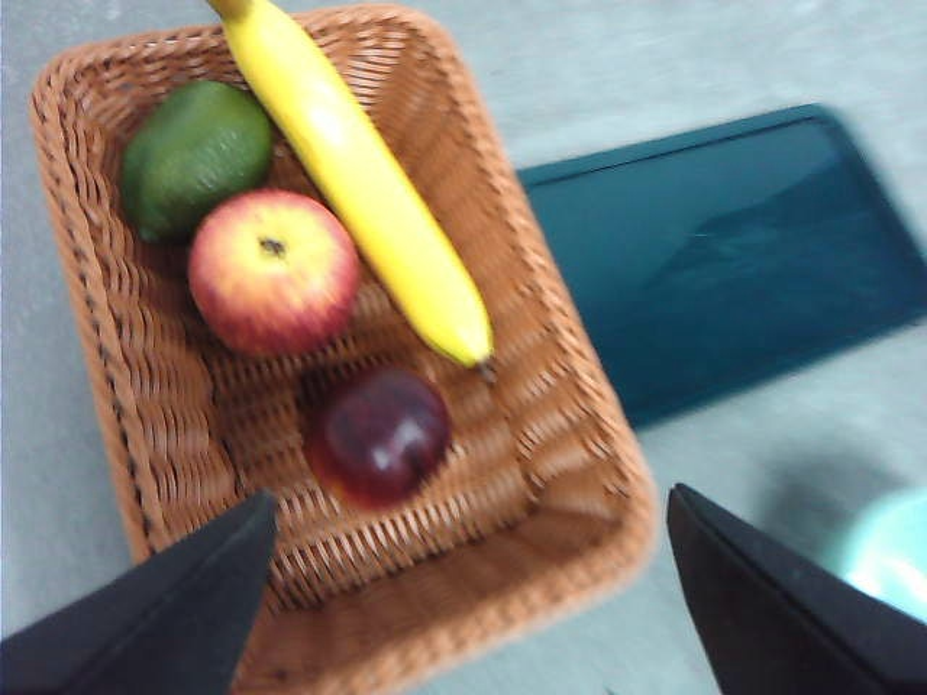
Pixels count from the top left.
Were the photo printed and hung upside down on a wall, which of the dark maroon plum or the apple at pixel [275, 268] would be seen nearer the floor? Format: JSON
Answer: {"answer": "the apple"}
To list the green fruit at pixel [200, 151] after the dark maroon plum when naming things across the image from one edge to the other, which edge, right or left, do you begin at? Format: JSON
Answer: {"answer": "right"}
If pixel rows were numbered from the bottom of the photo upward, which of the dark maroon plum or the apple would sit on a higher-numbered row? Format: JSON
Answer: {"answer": "the apple"}
